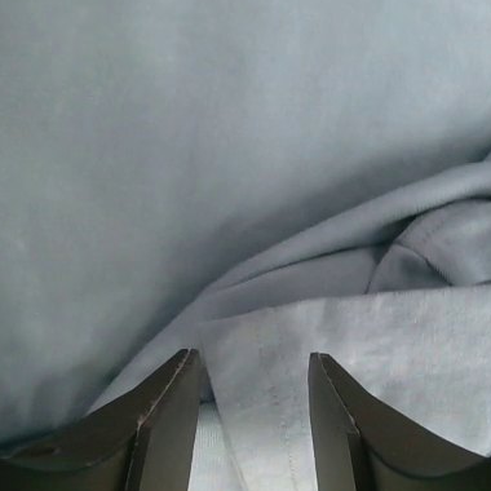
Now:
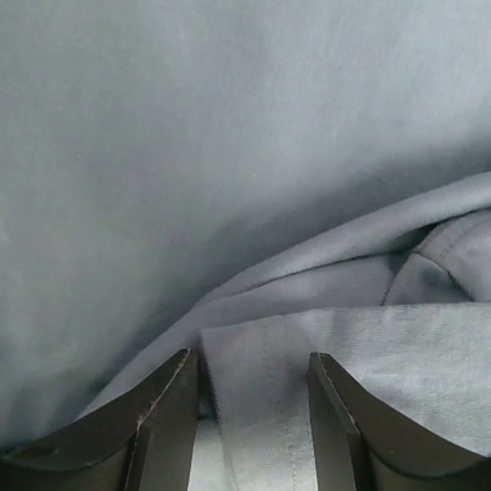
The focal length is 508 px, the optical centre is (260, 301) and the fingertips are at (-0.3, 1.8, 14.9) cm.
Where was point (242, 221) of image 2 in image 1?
[235, 221]
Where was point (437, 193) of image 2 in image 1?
[414, 187]
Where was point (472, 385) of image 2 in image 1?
[456, 365]
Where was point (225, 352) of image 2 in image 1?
[222, 343]
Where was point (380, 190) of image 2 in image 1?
[363, 187]
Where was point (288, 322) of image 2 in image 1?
[281, 313]
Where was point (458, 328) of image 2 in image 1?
[442, 312]
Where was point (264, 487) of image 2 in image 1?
[263, 464]
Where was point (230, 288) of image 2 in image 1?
[226, 282]
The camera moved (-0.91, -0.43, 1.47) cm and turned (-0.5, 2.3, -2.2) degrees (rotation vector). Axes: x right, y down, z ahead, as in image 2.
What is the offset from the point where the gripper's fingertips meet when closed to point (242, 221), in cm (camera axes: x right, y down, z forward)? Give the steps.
Match in image 1: (235, 221)
Lens distortion: small
Corrected for the turn = (235, 221) rotated by (0.5, -2.3, 2.2) degrees = (218, 215)
Parallax in x = 218 - 242 = -24 px
Pixels from centre = 218 - 260 = -42 px
Depth = (focal length · move right - pixels from centre · move ahead) / parallax = (508 · (-0.91) - (-42) · 1.47) / (-24) = (-462.28 - (-61.74)) / (-24) = -400.54 / (-24) = 16.7 cm
Right of the camera = (x - centre x) · depth / focal length = (242 - 260) · 16.7 / 508 = -0.6 cm
Down from the camera = (y - centre y) · depth / focal length = (221 - 301) · 16.7 / 508 = -2.6 cm
Offset = (right, down, depth) - fingertips = (-0.6, -2.6, 16.7) - (-0.3, 1.8, 14.9) = (-0.3, -4.4, 1.8) cm
If I closed now, would that point be between the fingertips? no
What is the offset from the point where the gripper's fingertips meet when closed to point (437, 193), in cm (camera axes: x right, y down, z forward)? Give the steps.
Match in image 1: (414, 187)
Lens distortion: small
Corrected for the turn = (414, 187) rotated by (0.5, -2.3, 2.2) degrees = (397, 189)
Parallax in x = 397 - 437 = -40 px
Pixels from centre = 397 - 260 = 137 px
Depth = (focal length · move right - pixels from centre · move ahead) / parallax = (508 · (-0.91) - 137 · 1.47) / (-40) = (-462.28 - 201.39) / (-40) = -663.67 / (-40) = 16.6 cm
Right of the camera = (x - centre x) · depth / focal length = (437 - 260) · 16.6 / 508 = 5.8 cm
Down from the camera = (y - centre y) · depth / focal length = (193 - 301) · 16.6 / 508 = -3.5 cm
Offset = (right, down, depth) - fingertips = (5.8, -3.5, 16.6) - (-0.3, 1.8, 14.9) = (6.1, -5.3, 1.7) cm
If I closed now, would that point be between the fingertips? no
